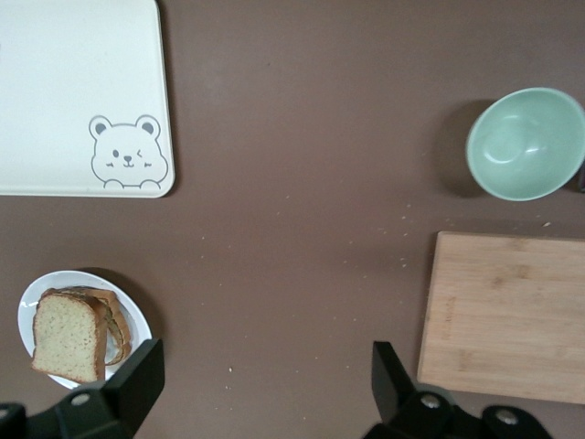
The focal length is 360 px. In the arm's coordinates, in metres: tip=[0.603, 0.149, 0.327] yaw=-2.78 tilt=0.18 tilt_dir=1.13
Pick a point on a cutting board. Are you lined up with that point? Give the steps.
Cutting board: pixel (505, 325)
Going straight down, the gripper lands at: (316, 206)
Error right in the picture: about 0.257 m
Error up in the picture: about -0.159 m
Picture right, in the arm's axes = (cos(yaw), sin(yaw)) = (cos(-2.78), sin(-2.78)) = (-0.935, -0.354)
Picture up, in the arm's axes = (-sin(yaw), cos(yaw)) = (0.354, -0.935)
Move = error right * picture right + error up * picture up = 0.257 * (-0.935, -0.354) + (-0.159) * (0.354, -0.935) = (-0.297, 0.058) m
Target = tip + move = (0.603, 0.149) + (-0.297, 0.058) = (0.306, 0.207) m
Length of the move = sqrt((-0.297)^2 + 0.058^2) = 0.303 m
Lined up (within 0.02 m)? 0.303 >= 0.02, so no
